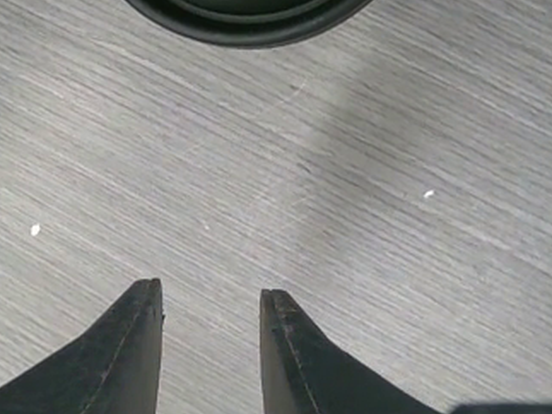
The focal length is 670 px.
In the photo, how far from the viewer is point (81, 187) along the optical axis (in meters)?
0.291

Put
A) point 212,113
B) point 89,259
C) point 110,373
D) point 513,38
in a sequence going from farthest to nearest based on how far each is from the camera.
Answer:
1. point 89,259
2. point 212,113
3. point 513,38
4. point 110,373

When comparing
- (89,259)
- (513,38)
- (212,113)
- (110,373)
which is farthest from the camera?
(89,259)

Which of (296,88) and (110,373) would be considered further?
(296,88)

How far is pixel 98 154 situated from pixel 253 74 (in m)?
0.077

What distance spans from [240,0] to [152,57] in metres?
0.137

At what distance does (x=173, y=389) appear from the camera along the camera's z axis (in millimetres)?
303

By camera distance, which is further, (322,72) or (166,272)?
(166,272)

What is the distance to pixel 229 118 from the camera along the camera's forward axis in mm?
274

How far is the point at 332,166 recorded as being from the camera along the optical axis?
0.270 m

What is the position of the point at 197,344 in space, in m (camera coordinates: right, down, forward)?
(-0.035, 0.061, 0.296)

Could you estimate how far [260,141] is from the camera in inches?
10.77

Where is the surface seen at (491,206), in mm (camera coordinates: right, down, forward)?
(82, 0, 263)

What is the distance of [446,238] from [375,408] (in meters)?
0.196

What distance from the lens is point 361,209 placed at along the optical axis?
0.891 feet

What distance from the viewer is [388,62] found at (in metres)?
0.259

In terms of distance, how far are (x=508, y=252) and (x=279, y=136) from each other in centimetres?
9.9

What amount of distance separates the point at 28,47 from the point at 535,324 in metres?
0.238

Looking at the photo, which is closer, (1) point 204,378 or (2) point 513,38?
(2) point 513,38

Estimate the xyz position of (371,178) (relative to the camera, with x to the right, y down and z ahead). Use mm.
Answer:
(37, -11, 269)

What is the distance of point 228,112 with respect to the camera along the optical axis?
0.273 metres

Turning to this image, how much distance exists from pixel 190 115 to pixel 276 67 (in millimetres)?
40

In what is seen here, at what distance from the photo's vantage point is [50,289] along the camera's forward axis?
0.304 meters
